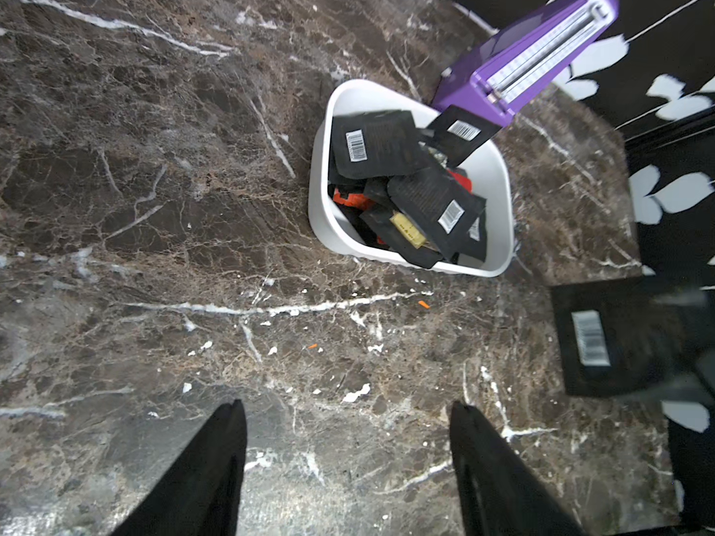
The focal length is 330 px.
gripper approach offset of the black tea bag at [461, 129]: 0.329 m
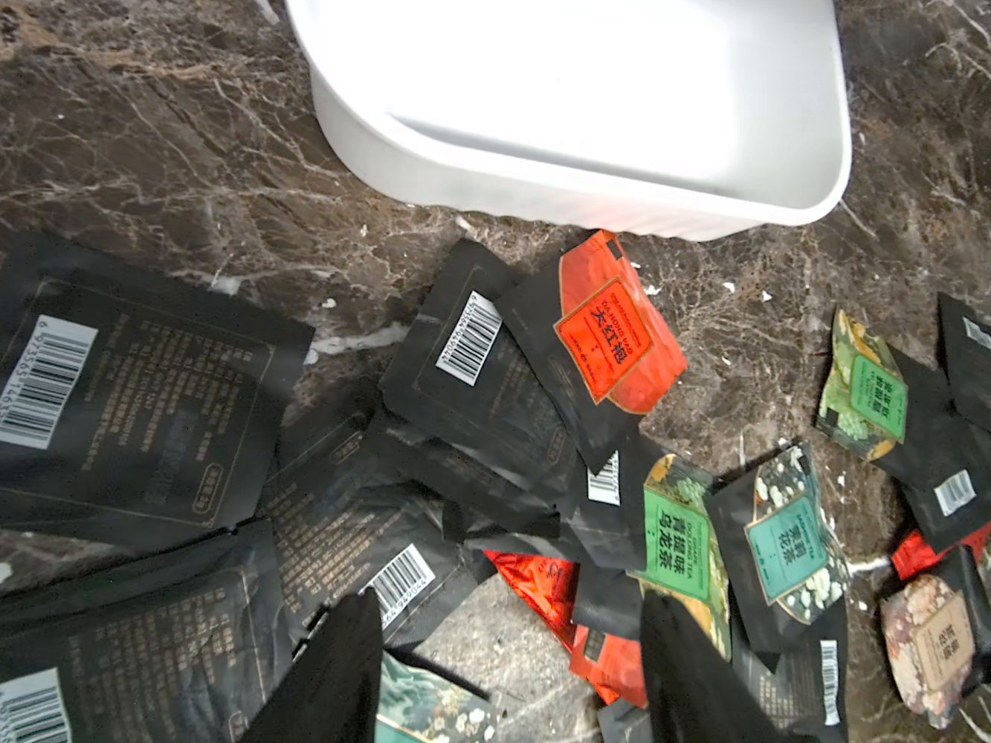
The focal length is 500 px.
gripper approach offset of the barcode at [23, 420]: 0.057 m
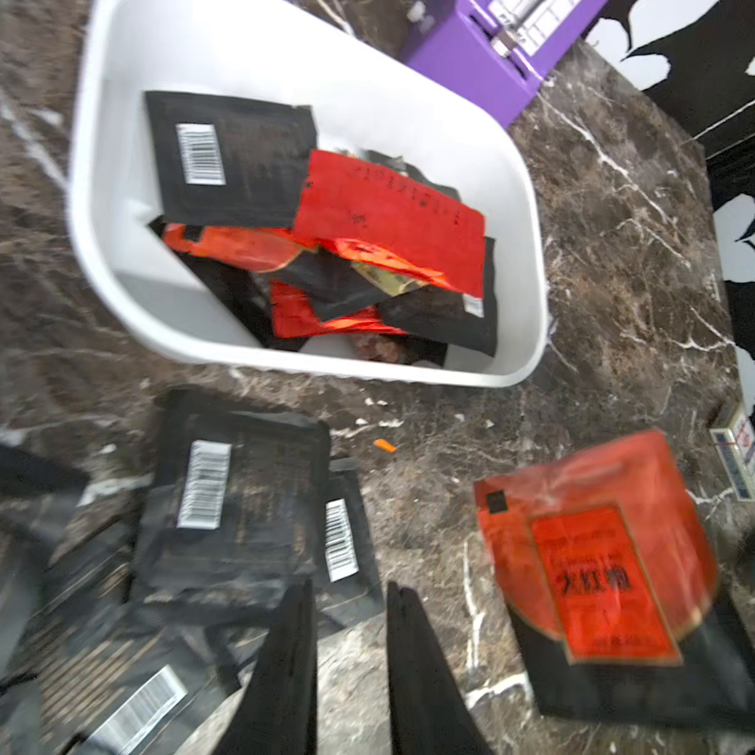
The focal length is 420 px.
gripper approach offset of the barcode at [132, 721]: 0.030 m
